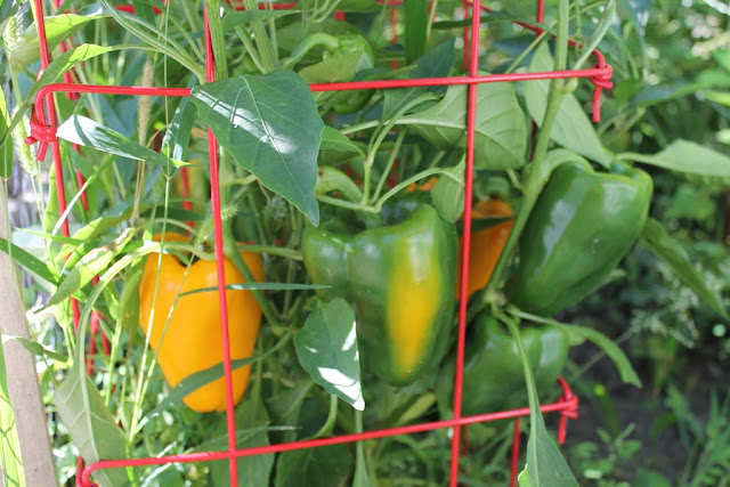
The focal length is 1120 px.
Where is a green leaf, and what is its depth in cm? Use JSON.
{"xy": [268, 131], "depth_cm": 55.0}
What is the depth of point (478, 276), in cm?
79.1
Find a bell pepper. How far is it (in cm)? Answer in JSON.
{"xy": [391, 287], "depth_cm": 67.5}
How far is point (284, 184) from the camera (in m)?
0.53
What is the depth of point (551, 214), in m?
0.72
